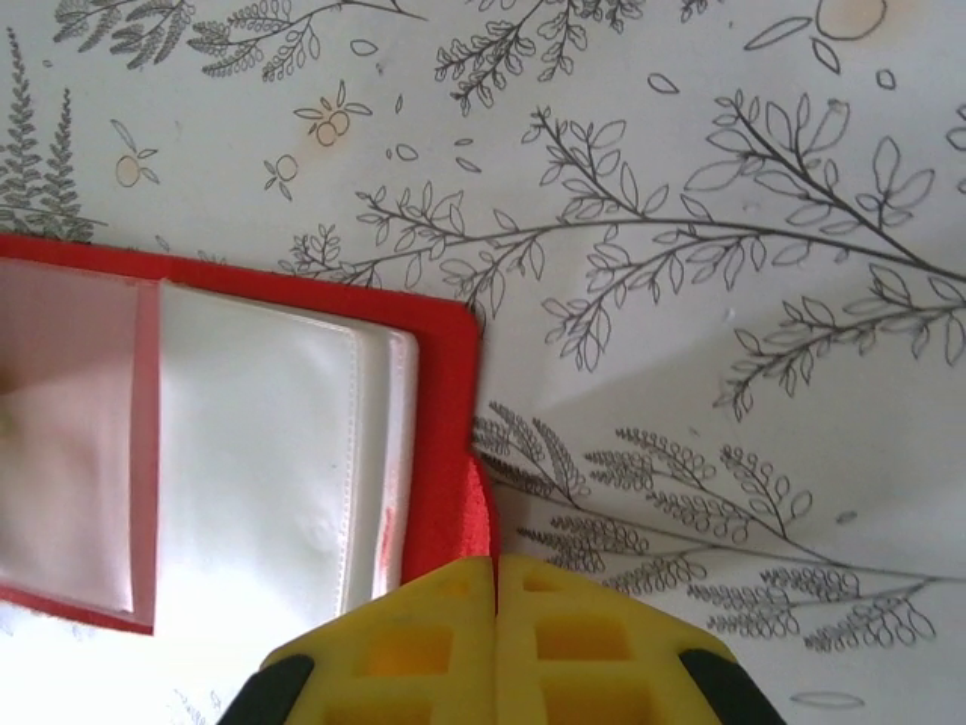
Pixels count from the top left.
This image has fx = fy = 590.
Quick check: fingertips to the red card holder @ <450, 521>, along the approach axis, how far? around 28 millimeters
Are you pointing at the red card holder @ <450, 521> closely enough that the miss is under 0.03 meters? yes
